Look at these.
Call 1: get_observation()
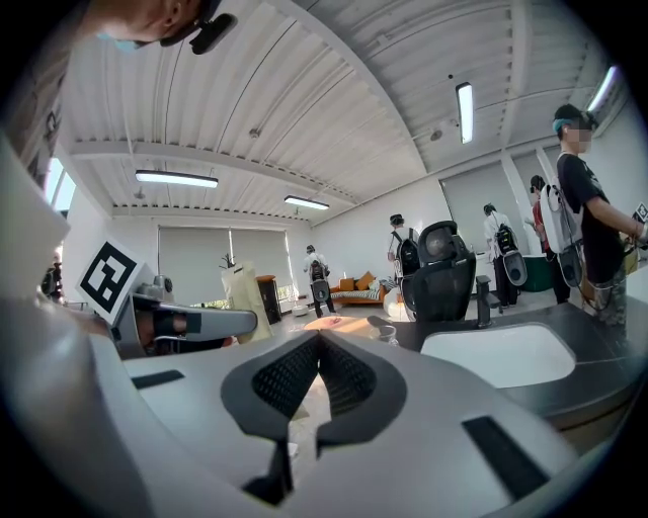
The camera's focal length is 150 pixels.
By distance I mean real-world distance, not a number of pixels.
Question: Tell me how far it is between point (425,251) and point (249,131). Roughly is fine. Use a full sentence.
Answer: The direct distance between point (425,251) and point (249,131) works out to 2.3 m.

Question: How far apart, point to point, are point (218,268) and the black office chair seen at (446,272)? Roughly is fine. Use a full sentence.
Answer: The Euclidean distance from point (218,268) to the black office chair seen at (446,272) measures 4.2 m.

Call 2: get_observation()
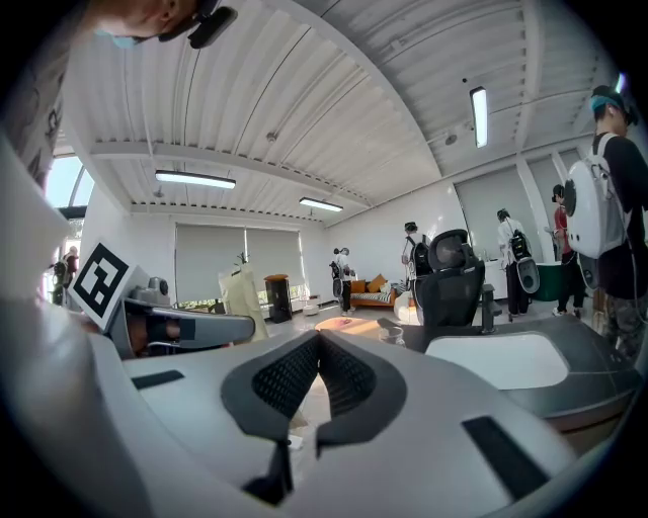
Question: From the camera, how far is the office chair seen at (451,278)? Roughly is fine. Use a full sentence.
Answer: In this image, the depth of the office chair seen at (451,278) is roughly 0.6 m.

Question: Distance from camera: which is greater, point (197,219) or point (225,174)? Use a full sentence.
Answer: Checking point (197,219) against point (225,174), the farther from the camera turns out to be point (197,219).

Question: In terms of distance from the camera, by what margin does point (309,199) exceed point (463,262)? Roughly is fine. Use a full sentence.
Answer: The camera's distance to point (309,199) is greater than its distance to point (463,262) by 2.3 m.

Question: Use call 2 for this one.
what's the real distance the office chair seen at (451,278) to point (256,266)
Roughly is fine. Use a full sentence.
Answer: As the crow flies, the office chair seen at (451,278) to point (256,266) is 4.1 m.

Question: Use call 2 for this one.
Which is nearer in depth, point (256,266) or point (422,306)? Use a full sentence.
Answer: Comparing point (256,266) with point (422,306), the nearer to the camera is point (422,306).

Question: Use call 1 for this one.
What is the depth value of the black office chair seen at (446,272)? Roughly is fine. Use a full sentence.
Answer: The black office chair seen at (446,272) has a depth from the camera of 0.6 m.

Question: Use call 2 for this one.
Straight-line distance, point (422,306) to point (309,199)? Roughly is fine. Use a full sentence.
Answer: A string stretched from point (422,306) to point (309,199) would measure 2.7 m.

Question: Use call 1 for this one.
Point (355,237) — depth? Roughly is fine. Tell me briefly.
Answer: Looking through the camera, point (355,237) is about 4.3 m away.

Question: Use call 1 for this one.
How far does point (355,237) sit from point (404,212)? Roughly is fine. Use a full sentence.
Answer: The direct distance between point (404,212) and point (355,237) works out to 1.5 m.

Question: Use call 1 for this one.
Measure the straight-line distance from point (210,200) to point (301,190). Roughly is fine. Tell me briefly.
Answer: The distance separating point (210,200) and point (301,190) is roughly 2.0 m.

